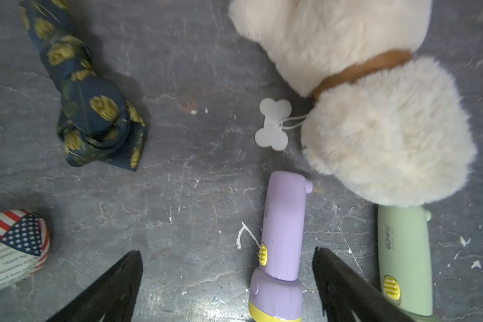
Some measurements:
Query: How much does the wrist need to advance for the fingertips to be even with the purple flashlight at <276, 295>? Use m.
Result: About 0.027 m.
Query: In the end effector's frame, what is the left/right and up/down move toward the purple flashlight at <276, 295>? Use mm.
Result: 40 mm right, 79 mm down.
